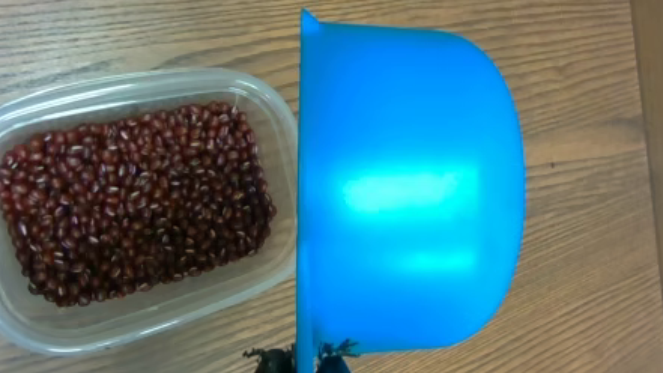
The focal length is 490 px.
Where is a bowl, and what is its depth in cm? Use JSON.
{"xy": [72, 331], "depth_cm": 22.6}
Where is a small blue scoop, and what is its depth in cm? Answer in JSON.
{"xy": [411, 140], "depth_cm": 9.9}
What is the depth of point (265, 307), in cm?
33.1
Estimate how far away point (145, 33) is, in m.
0.289
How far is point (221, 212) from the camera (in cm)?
27.5
